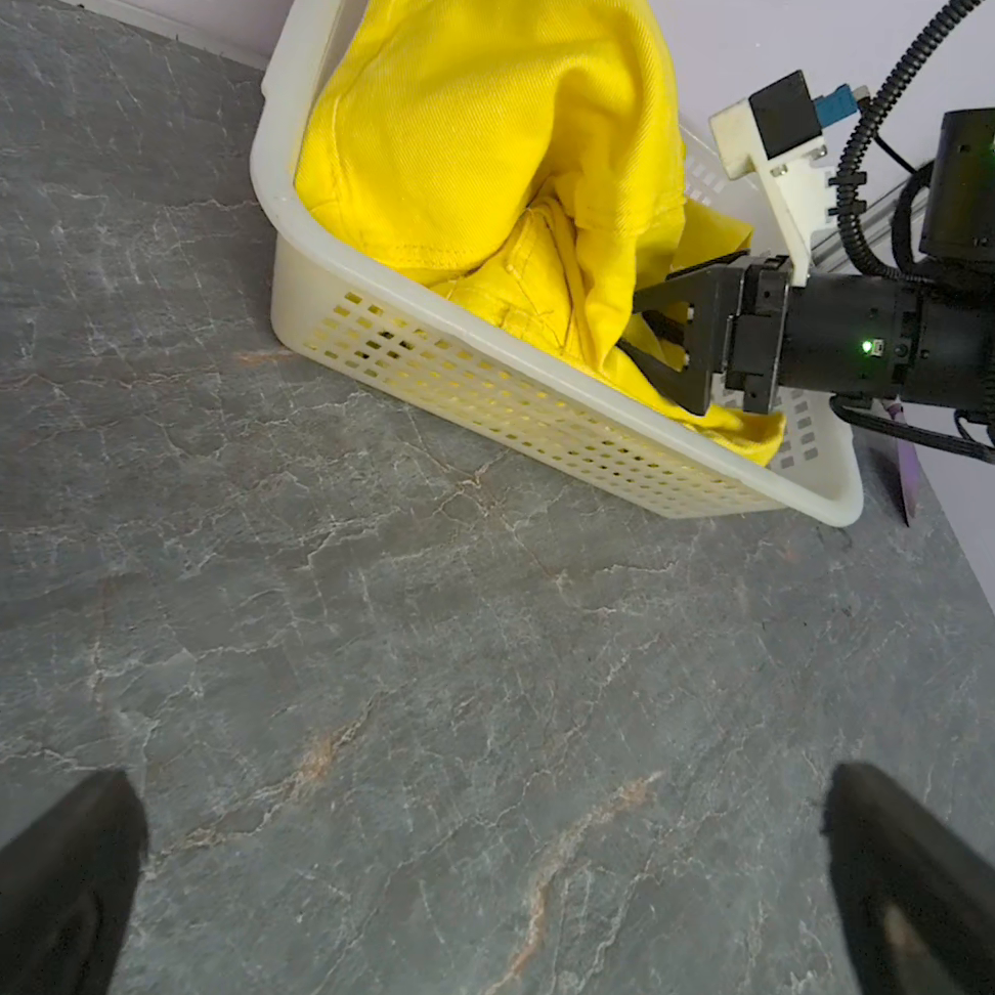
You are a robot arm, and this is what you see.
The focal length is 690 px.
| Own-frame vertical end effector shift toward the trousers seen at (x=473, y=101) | up |
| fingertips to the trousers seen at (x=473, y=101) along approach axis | 266 millimeters |
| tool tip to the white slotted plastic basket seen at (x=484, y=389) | 233 millimeters |
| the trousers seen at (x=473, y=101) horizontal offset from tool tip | right 5 millimeters |
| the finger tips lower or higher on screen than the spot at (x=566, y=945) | higher |
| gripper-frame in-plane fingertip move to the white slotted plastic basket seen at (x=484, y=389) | right 10 millimeters and down 45 millimeters |
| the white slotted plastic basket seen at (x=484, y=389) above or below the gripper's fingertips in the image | above |
